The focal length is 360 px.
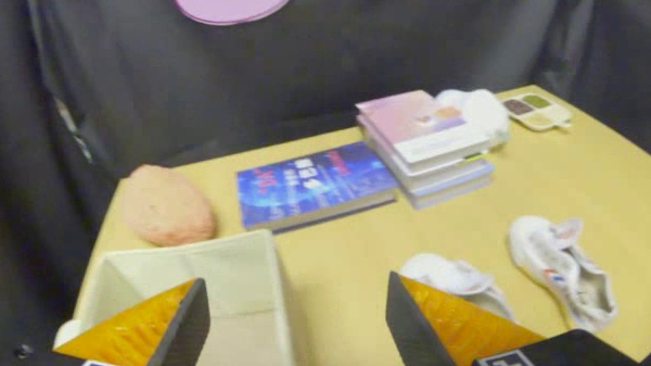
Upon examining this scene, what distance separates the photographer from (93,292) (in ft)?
0.98

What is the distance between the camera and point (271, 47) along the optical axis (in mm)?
760

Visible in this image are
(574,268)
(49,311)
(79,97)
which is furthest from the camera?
(79,97)

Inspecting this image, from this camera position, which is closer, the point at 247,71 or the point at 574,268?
the point at 574,268

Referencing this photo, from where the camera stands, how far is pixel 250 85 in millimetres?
809

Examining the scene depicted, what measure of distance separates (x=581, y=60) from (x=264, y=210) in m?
1.16

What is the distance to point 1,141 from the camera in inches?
20.00

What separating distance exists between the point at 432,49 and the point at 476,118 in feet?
1.10

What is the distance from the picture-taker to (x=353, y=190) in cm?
59.1

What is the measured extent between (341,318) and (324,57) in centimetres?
66.1

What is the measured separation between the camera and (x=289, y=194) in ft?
1.96

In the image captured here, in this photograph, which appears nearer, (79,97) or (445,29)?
(79,97)

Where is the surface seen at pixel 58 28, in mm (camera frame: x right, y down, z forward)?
(-619, -396, 576)

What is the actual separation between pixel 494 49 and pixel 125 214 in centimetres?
103.5

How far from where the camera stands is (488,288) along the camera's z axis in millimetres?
351

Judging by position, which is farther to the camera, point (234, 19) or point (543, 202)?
point (234, 19)

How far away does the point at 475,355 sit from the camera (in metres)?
0.08

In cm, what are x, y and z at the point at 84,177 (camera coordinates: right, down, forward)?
(-60.1, -0.1, 74.7)

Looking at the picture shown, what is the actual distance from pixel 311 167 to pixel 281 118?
28.9 centimetres

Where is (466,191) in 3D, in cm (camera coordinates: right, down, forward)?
(25.3, 2.2, 60.8)

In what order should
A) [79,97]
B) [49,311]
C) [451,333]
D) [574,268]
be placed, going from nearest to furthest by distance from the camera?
1. [451,333]
2. [574,268]
3. [49,311]
4. [79,97]

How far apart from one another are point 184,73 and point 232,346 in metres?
0.67

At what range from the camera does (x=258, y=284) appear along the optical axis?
409 mm
